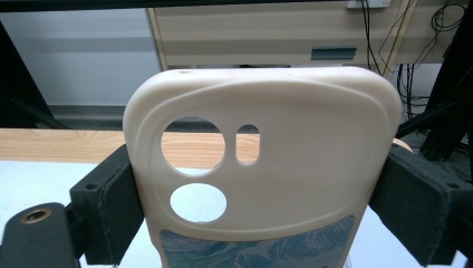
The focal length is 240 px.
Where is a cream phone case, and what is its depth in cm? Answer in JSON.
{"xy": [290, 145], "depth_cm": 6.9}
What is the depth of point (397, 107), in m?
0.065
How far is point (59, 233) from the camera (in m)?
0.051
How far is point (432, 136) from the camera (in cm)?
109.3
